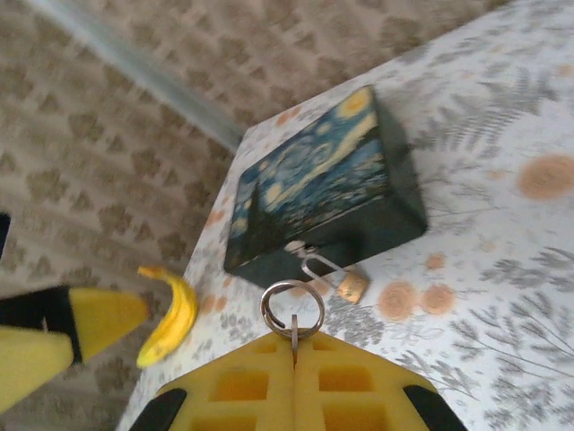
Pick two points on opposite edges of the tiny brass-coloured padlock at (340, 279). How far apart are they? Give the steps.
Real size ≈ 7.4 cm
Edges: (303, 258), (363, 293)
Size in the image = √((363 − 303)² + (293 − 258)²) = 69 px
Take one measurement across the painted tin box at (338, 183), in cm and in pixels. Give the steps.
Real size ≈ 24.9 cm
Edges: (231, 228), (409, 154)
Size in the image = √((409 − 231)² + (228 − 154)²) = 193 px
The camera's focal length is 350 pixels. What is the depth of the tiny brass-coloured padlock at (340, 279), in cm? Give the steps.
Depth = focal length × real size / size in the image = 350 × 7.4 / 69 = 37.5 cm
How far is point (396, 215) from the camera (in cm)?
33.6
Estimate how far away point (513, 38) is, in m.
0.404
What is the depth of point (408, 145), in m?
0.434
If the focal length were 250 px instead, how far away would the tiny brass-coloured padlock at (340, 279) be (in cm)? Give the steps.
Depth = focal length × real size / size in the image = 250 × 7.4 / 69 = 26.8 cm
